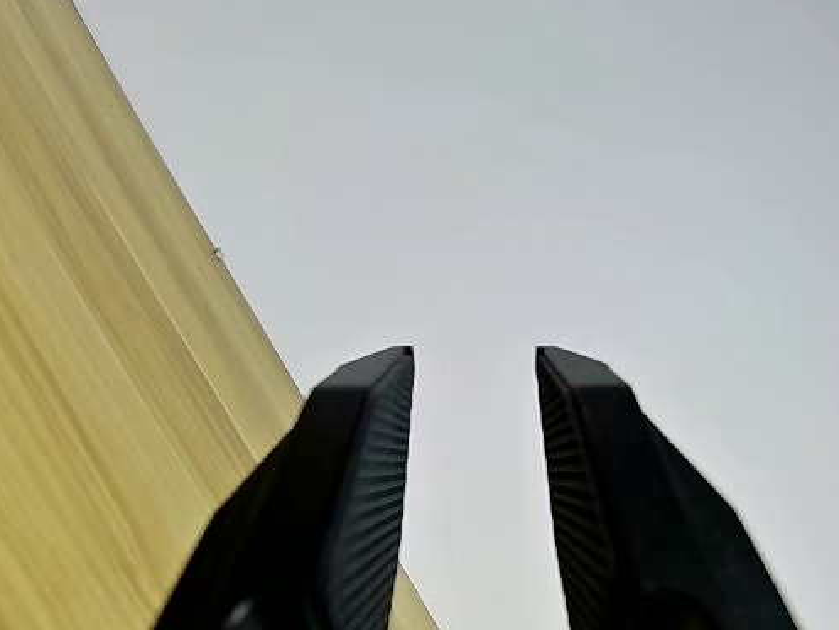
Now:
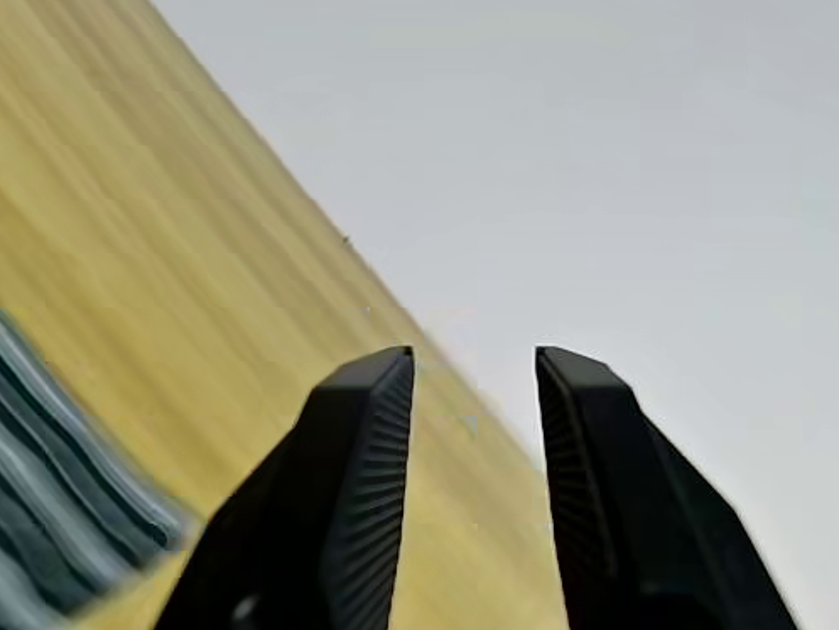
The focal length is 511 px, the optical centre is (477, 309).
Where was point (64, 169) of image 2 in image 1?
out of view
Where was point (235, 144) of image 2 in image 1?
[100, 132]
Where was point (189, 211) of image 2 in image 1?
[10, 199]
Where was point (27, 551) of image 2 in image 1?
out of view
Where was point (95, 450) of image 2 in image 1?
out of view
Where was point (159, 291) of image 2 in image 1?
out of view
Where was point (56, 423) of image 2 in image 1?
out of view
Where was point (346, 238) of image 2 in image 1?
[216, 251]
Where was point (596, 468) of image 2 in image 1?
on the gripper
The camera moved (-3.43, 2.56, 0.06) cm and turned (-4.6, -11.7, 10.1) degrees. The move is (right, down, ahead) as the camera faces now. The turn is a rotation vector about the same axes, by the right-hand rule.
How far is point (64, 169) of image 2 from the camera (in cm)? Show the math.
In image 1: out of view, so can't triangulate
Depth by eye ≈ 36.5 cm
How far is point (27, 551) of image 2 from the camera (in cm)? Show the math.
In image 1: out of view, so can't triangulate
Depth by eye ≈ 19.0 cm
